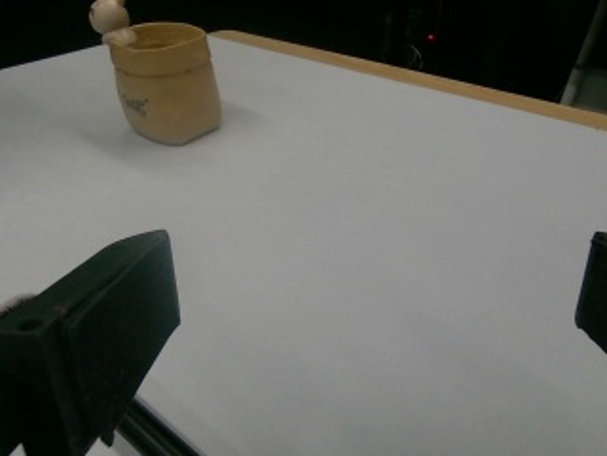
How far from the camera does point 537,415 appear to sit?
0.156 meters

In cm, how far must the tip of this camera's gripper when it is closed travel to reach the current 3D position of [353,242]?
13.3

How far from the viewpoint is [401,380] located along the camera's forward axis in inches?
6.80

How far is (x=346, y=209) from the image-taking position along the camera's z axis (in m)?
0.269

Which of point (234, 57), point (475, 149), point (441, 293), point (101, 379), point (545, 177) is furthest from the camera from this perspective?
point (234, 57)

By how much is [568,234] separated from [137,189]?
285 mm

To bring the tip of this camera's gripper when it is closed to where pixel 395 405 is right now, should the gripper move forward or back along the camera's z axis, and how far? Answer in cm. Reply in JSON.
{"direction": "forward", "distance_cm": 5.3}

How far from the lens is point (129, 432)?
16.2cm

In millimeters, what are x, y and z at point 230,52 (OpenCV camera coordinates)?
(-93, -226, 540)

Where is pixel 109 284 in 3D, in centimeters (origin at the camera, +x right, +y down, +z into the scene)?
(-3.1, 0.9, 6.9)

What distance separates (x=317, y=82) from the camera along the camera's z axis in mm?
448

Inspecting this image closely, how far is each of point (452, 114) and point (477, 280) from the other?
8.31 inches

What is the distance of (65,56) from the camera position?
21.86 inches

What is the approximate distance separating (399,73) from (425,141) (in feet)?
0.730

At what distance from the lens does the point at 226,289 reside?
220mm

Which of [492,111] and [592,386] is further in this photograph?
[492,111]

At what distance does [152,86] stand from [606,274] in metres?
0.316

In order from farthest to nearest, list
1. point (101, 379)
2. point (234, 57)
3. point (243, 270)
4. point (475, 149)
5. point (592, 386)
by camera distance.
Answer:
point (234, 57), point (475, 149), point (243, 270), point (592, 386), point (101, 379)

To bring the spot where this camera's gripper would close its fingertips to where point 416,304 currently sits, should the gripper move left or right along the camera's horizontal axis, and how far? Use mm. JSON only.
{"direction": "right", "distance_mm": 39}

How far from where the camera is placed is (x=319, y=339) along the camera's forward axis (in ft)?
0.630

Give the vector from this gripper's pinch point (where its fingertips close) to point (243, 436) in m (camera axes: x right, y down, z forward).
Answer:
(-0.041, 0.073, 0.049)

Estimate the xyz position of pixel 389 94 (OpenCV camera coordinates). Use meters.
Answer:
(0.089, -0.137, 0.416)

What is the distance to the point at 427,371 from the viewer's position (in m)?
0.175

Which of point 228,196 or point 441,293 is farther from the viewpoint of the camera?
point 228,196

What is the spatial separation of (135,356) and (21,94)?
49.1cm

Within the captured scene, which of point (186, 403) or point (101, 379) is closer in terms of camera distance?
point (101, 379)

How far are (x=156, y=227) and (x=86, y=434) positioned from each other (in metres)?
0.212
